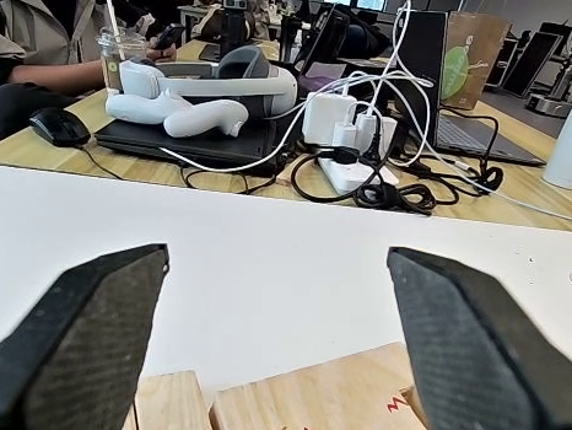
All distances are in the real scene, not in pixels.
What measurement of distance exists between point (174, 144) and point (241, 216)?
0.184 meters

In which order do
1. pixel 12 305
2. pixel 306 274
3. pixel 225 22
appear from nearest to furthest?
pixel 12 305 < pixel 306 274 < pixel 225 22

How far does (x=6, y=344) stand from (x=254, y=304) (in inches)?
9.81

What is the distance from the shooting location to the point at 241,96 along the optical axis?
621mm

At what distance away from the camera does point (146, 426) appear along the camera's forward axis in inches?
7.03

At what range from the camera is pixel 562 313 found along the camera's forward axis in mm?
352

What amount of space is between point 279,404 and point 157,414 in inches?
2.56

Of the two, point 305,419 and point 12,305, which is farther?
point 12,305

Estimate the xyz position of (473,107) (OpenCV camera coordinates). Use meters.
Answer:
(0.622, -0.353, 1.288)

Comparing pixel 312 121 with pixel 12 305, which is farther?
pixel 312 121

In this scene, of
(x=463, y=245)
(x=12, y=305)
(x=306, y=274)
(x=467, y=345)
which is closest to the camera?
(x=467, y=345)

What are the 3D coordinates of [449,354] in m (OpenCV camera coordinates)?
(0.030, 0.026, 0.067)

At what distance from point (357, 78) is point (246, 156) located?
0.705ft

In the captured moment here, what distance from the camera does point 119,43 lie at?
0.683m

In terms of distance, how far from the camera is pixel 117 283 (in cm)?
7.2

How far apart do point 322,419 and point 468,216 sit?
0.430 m

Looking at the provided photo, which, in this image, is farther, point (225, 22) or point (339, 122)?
point (225, 22)

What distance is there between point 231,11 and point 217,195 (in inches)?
37.89

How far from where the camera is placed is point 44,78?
81.2 centimetres

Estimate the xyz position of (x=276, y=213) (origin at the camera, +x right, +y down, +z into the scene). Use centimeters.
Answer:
(-1.1, -0.2, 44.3)

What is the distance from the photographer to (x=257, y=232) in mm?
397

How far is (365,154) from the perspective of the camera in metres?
0.582

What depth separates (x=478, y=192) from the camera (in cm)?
62.2
